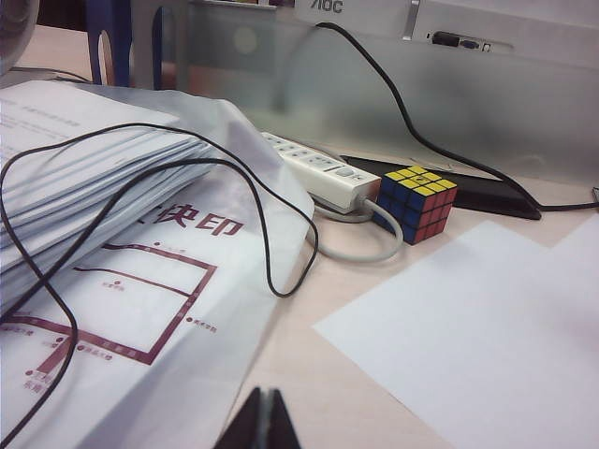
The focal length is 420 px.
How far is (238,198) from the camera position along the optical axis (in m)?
0.413

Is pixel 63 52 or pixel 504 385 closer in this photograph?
pixel 504 385

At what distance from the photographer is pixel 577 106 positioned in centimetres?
59.9

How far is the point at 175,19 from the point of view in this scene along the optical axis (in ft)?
1.896

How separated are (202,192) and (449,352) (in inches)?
10.33

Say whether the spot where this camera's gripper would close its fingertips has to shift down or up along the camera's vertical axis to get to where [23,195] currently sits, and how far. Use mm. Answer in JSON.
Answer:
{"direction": "up", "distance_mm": 58}

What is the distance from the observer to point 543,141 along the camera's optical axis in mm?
631

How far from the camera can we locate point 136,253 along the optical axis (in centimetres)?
32.6

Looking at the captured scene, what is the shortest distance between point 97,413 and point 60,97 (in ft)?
1.168

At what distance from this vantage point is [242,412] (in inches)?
3.35

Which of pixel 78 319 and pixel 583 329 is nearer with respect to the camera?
pixel 78 319

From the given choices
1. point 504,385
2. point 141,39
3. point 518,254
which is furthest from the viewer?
point 141,39

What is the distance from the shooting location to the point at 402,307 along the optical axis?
0.357m

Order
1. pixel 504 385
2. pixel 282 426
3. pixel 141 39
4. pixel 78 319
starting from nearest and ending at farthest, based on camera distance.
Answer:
pixel 282 426 → pixel 78 319 → pixel 504 385 → pixel 141 39

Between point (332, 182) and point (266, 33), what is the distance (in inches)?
10.97

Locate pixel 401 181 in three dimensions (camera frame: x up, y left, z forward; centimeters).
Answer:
(4.5, -9.7, 43.9)

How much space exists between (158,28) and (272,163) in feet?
0.834

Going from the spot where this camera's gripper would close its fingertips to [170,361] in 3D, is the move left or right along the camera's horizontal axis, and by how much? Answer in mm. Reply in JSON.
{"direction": "left", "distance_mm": 73}

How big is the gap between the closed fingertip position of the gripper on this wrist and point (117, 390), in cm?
17.5

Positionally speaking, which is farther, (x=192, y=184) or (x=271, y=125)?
(x=271, y=125)

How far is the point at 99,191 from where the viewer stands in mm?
318

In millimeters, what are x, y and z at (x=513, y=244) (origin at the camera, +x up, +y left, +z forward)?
(-21, -227, 471)

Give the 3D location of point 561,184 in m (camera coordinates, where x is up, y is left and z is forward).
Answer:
(0.062, -0.384, 0.647)

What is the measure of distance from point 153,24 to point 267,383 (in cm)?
45.4

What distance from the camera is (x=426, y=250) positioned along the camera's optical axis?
44.0 centimetres

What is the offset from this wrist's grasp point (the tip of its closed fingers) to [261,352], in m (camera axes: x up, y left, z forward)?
(-0.051, 0.023, 0.203)

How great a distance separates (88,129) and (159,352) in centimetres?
23.5
